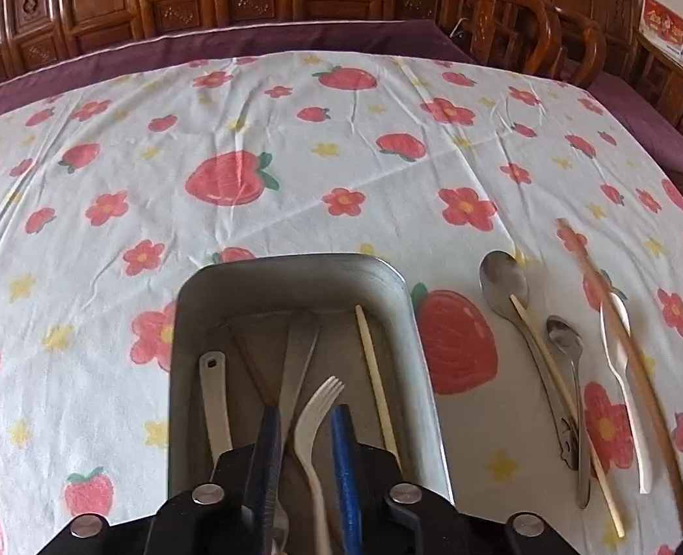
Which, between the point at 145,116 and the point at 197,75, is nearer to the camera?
the point at 145,116

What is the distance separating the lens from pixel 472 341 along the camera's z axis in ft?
0.845

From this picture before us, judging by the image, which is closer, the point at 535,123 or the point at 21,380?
the point at 21,380

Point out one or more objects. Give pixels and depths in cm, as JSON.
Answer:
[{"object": "grey metal tray", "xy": [393, 279], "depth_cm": 21.8}, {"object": "cream plastic fork", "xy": [306, 440], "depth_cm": 20.4}, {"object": "pale chopstick", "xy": [376, 377], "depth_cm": 23.0}]

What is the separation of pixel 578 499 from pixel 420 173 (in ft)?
0.980

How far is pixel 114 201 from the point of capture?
318 mm

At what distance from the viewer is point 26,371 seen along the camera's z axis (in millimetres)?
212

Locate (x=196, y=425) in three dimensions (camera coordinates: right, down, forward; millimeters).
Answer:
(-75, 77, 190)

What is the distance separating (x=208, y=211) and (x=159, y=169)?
8.8 cm

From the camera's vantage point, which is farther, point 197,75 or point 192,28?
point 192,28

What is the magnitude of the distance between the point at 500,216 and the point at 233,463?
318 millimetres

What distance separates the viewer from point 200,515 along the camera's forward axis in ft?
0.210

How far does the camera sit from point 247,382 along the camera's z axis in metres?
0.225

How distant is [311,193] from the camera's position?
0.333 m

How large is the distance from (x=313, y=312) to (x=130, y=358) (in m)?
0.124

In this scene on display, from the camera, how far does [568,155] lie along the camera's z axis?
0.430 metres

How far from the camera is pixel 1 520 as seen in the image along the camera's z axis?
14.6 centimetres

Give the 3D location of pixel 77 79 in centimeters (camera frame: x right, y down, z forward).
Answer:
(-65.0, -52.9, 76.4)
